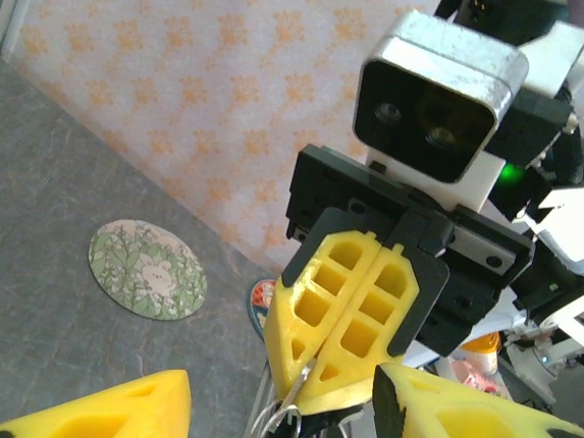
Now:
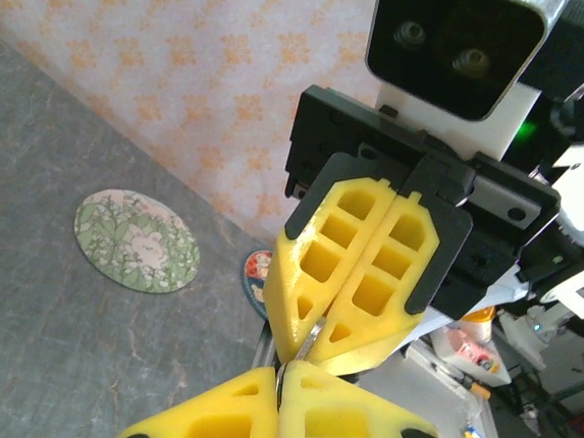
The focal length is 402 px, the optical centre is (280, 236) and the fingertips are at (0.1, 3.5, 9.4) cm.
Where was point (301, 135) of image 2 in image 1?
[299, 188]
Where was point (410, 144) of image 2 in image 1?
[395, 198]
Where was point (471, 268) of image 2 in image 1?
[456, 309]
